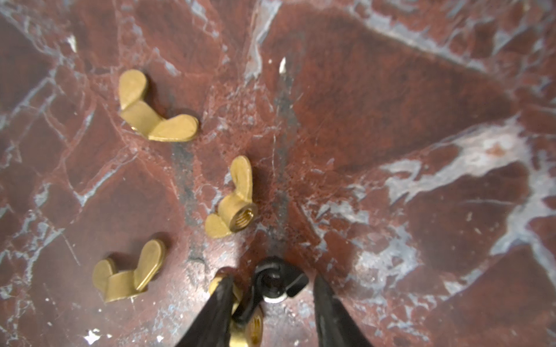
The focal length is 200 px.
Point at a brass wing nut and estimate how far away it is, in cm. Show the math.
Position in the image: (176, 129)
Endpoints: (119, 85), (185, 141)
Span in the image = √((185 - 119)² + (141 - 85)²) = 87 px
Physical span ≈ 3.7 cm
Distance = focal length · physical span / span in the image = 200 · 3.7 / 87 = 8.5 cm
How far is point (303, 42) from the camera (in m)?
0.079
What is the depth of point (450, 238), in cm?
8.4
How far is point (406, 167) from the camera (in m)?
0.082
